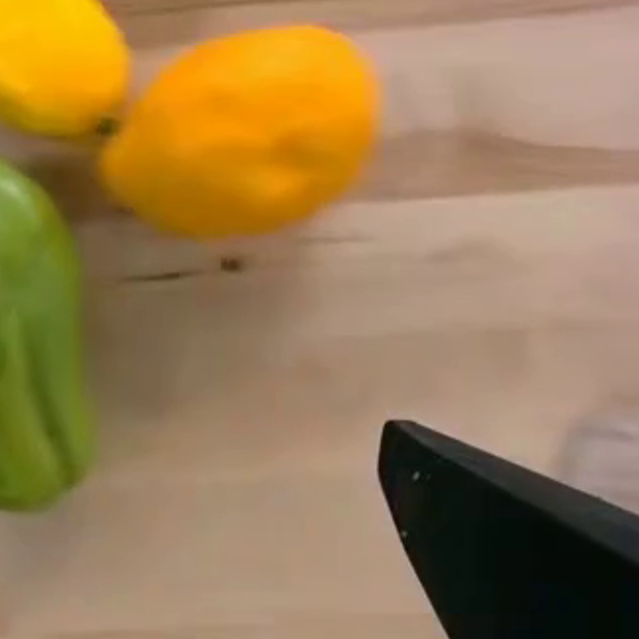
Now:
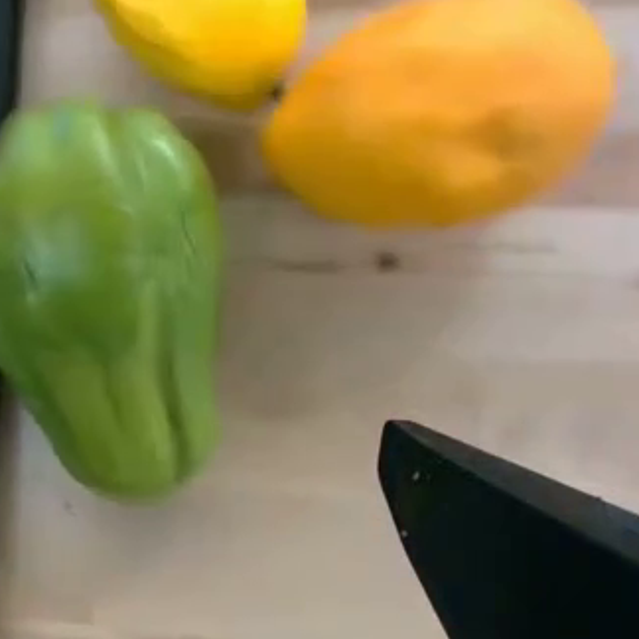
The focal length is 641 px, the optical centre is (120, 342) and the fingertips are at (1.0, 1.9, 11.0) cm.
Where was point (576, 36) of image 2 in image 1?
[341, 65]
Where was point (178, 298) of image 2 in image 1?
[40, 323]
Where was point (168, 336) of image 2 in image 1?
[36, 359]
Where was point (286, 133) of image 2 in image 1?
[119, 166]
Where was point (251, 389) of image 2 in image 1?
[123, 391]
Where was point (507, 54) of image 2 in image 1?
[290, 83]
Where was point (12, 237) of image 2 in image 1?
out of view
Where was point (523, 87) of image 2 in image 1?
[306, 111]
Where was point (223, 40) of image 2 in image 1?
[53, 87]
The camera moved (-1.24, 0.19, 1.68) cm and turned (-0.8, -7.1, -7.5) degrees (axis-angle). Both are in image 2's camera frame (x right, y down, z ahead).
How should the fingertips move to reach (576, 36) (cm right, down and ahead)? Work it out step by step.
Match in image 1: (341, 65)
Lens distortion: small
Corrected for the turn = (341, 65) rotated by (0.8, 7.1, 7.5) degrees = (474, 77)
Disparity in x = 474 - 576 = -102 px
Pixels from centre = 474 - 120 = 354 px
Depth = (focal length * move right - pixels from centre * move ahead) / disparity = (641 * (-1.24) - 354 * 1.68) / (-102) = (-794.84 - 594.72) / (-102) = -1389.56 / (-102) = 13.6 cm
Right of the camera ~ 9.8 cm
Down from the camera ~ -6.6 cm
Offset = (right, down, depth) - fingertips = (9.8, -6.6, 13.6) - (1.0, 1.9, 11.0) = (8.8, -8.5, 2.6) cm
Between the fingers? no
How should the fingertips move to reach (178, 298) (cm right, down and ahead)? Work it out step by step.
Match in image 1: (40, 323)
Lens distortion: small
Corrected for the turn = (40, 323) rotated by (0.8, 7.1, 7.5) degrees = (123, 309)
Disparity in x = 123 - 178 = -55 px
Pixels from centre = 123 - 120 = 3 px
Depth = (focal length * move right - pixels from centre * move ahead) / disparity = (641 * (-1.24) - 3 * 1.68) / (-55) = (-794.84 - 5.04) / (-55) = -799.88 / (-55) = 14.5 cm
Right of the camera = (x - centre x) * depth / focal length = (178 - 120) * 14.5 / 641 = 1.3 cm
Down from the camera = (y - centre y) * depth / focal length = (298 - 342) * 14.5 / 641 = -1.0 cm
Offset = (right, down, depth) - fingertips = (1.3, -1.0, 14.5) - (1.0, 1.9, 11.0) = (0.3, -2.9, 3.5) cm
Between the fingers? no
